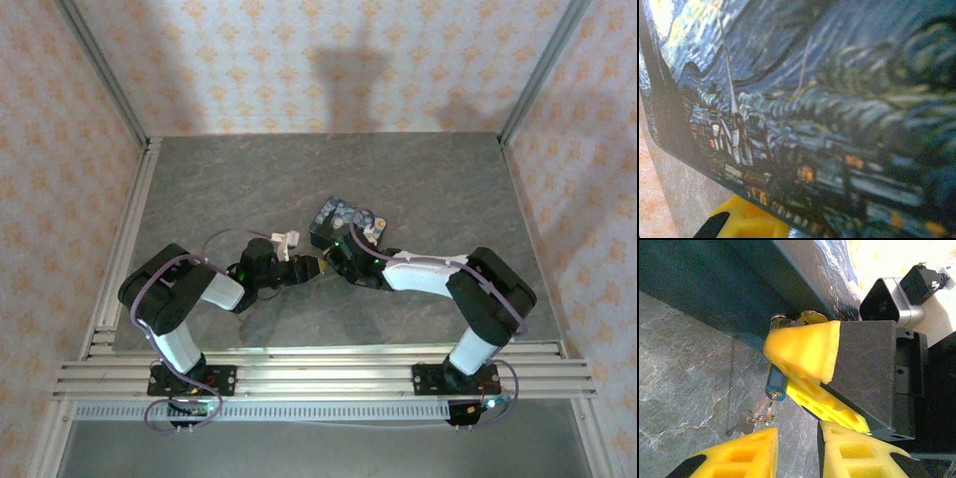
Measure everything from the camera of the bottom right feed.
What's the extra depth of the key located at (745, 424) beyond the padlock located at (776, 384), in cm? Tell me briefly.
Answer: Estimated 3.9 centimetres.
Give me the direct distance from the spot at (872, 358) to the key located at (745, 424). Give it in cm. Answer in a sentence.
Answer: The distance is about 9.9 centimetres.
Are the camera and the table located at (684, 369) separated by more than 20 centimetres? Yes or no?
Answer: no
